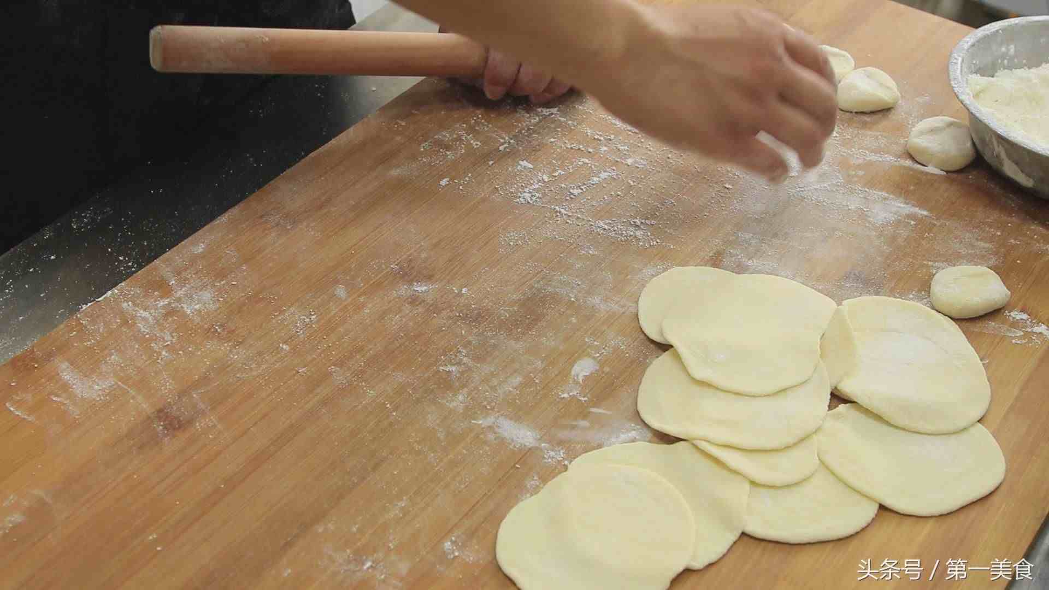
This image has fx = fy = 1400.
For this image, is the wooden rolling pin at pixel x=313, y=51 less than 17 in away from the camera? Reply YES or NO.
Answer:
NO.
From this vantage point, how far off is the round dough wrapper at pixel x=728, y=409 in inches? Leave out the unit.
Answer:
29.3
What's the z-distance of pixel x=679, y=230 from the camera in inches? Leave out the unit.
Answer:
33.6
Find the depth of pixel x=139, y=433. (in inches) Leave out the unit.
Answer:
29.6
